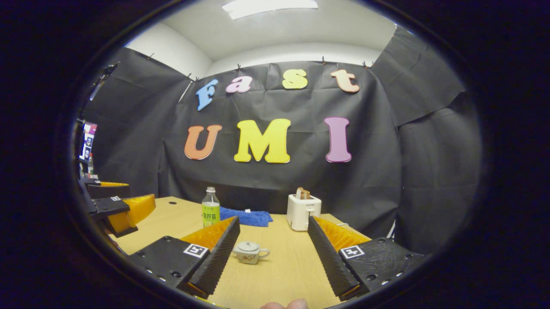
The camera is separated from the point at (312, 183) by 76.0cm.
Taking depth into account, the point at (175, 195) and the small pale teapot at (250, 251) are 96.9cm apart.
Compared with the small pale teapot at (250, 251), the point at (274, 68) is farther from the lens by 75.0cm.
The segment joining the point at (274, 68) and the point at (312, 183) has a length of 114.0cm.
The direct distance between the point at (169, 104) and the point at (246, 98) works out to 82.6cm.
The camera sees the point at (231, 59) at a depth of 144.9cm.
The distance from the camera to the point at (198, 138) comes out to 92.5cm.
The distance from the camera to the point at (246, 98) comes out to 94.9cm.
